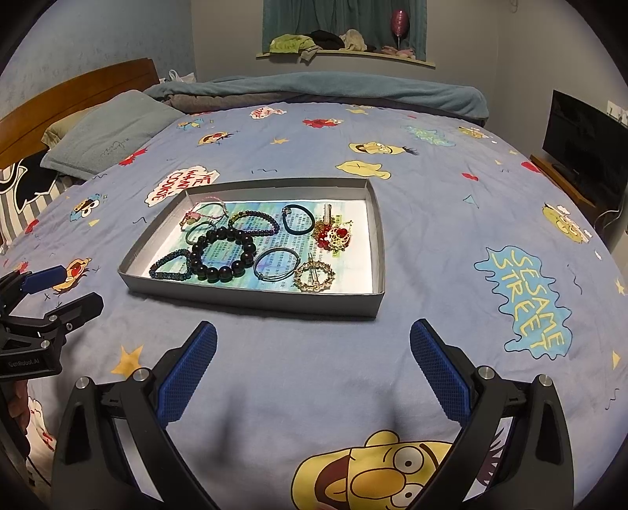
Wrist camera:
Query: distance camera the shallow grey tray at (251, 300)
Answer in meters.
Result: ~0.202 meters
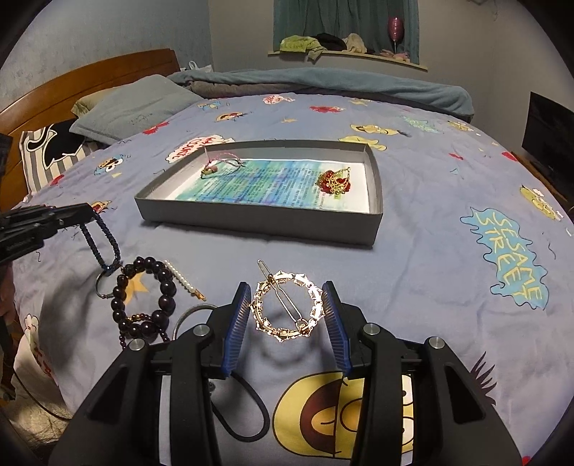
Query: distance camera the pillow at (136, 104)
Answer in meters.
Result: ~0.736 meters
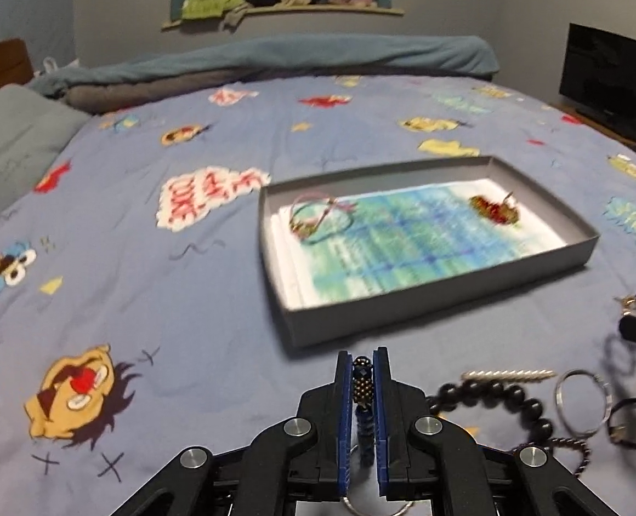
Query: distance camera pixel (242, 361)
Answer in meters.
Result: ~0.219 meters
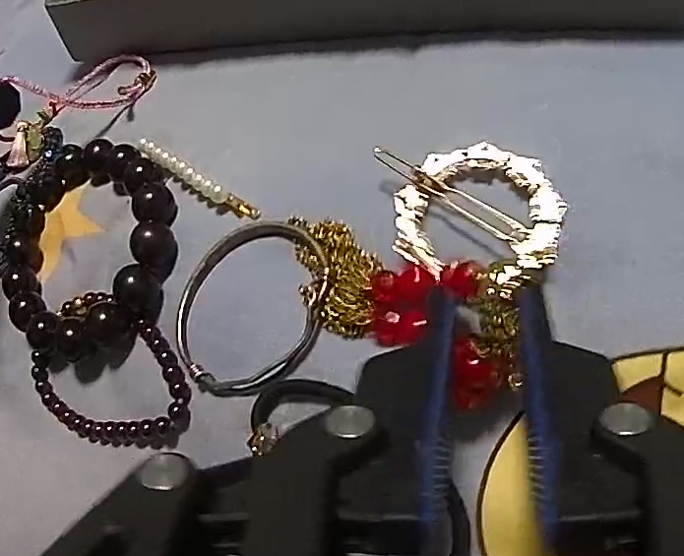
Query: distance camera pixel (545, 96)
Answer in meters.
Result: ~0.165 meters
